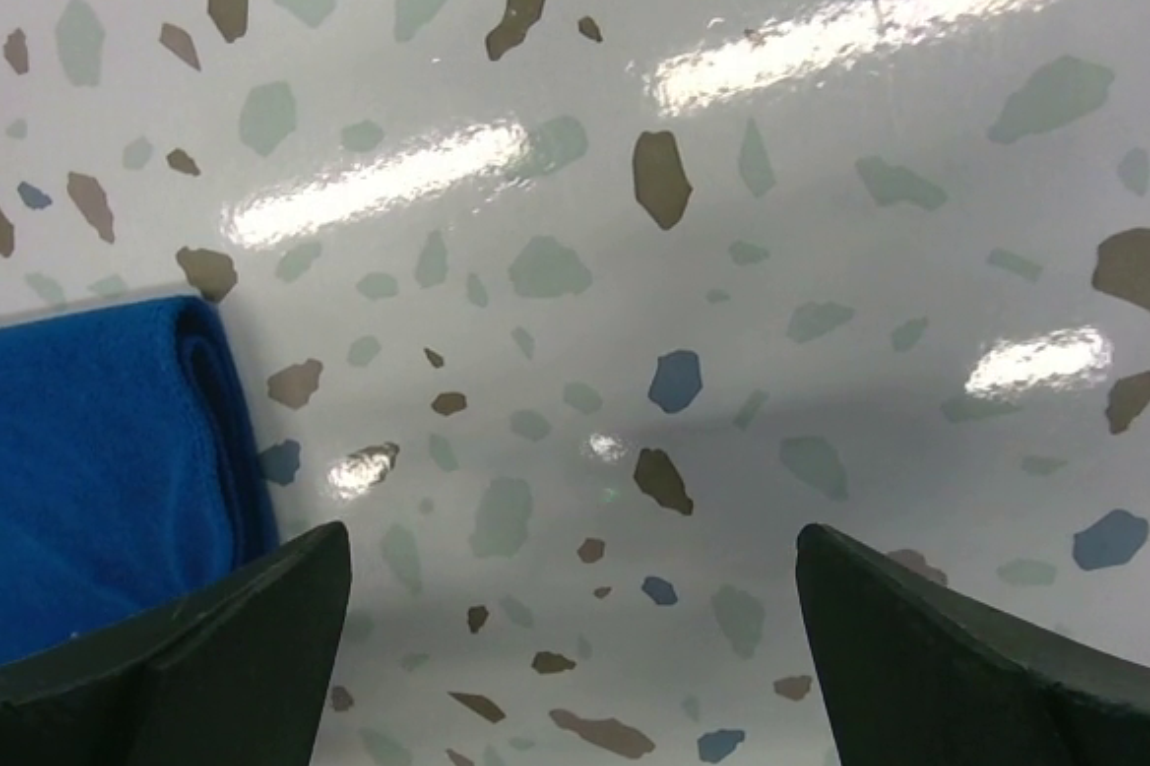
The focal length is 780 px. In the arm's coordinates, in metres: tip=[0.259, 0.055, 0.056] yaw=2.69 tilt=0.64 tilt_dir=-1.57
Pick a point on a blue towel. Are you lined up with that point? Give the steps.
Blue towel: at (101, 489)
Spot straight below the gripper: (634, 465)
Offset right in the picture ≈ -0.163 m
Offset up in the picture ≈ -0.019 m
Picture right, in the arm's axes = (cos(yaw), sin(yaw)) = (cos(2.69), sin(2.69)) = (-0.900, 0.436)
Picture up, in the arm's axes = (-sin(yaw), cos(yaw)) = (-0.436, -0.900)
Move = offset right × picture right + offset up × picture up = -0.163 × (-0.900, 0.436) + (-0.019) × (-0.436, -0.900) = (0.155, -0.054) m
Target = tip + move = (0.259, 0.055) + (0.155, -0.054) = (0.414, 0.001) m
Length of the move = √(0.155² + (-0.054)²) = 0.164 m
Lined up (within 0.02 m)? 0.164 ≥ 0.02, so no
